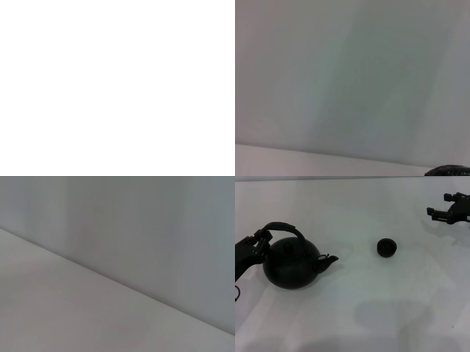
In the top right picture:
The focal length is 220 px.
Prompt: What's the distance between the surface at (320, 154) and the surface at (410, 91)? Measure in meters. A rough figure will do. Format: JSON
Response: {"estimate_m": 0.25}

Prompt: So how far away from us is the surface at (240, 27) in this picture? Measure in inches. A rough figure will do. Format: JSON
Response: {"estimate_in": 14}

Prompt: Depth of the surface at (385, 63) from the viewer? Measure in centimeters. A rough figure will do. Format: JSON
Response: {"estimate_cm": 49}

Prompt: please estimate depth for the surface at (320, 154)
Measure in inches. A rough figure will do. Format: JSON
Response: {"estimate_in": 19}

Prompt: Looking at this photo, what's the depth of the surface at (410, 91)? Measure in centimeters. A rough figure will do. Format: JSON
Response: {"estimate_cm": 53}

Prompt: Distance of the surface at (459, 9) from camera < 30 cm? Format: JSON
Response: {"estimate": false}

